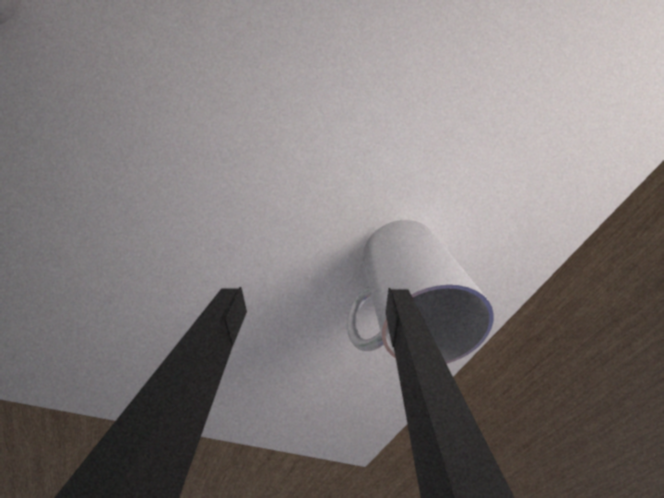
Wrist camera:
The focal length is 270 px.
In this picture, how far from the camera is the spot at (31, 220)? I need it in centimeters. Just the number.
26.0

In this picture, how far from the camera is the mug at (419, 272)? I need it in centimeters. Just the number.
19.3

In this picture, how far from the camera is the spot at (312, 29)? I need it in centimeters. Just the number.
19.7

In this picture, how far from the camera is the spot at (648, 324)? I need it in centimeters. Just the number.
134.0

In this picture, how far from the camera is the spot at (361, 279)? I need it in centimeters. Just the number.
30.4

